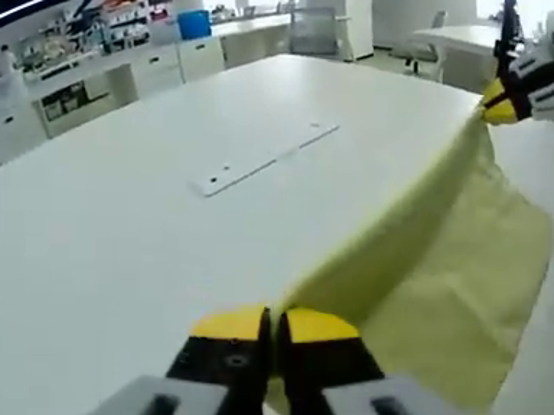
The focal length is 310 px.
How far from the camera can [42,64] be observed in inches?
143.57

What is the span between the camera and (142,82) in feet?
6.399

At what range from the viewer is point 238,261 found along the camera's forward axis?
32.1cm

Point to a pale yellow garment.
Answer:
(446, 258)

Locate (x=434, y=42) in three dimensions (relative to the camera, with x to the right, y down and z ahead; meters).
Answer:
(1.207, -1.213, 1.825)

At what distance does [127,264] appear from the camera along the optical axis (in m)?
0.324

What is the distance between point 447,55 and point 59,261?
2868mm

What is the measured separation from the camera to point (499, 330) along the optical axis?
191 millimetres

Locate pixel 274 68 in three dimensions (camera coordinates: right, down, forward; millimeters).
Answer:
(-6, -475, 969)

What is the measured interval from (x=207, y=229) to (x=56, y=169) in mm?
450

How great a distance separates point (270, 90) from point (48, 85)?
2100mm

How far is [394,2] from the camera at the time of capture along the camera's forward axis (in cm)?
391.8

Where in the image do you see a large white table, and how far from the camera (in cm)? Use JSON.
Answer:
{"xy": [85, 258], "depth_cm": 33.2}

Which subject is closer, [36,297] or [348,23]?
[36,297]

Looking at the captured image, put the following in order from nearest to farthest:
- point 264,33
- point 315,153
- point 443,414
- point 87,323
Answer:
1. point 443,414
2. point 87,323
3. point 315,153
4. point 264,33

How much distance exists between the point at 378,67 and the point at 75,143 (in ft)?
12.838

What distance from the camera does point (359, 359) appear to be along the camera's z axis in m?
0.079

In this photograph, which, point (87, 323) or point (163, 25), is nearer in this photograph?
point (87, 323)

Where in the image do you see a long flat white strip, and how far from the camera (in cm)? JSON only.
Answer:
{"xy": [266, 156], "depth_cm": 49.0}

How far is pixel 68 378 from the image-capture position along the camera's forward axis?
20.5 cm
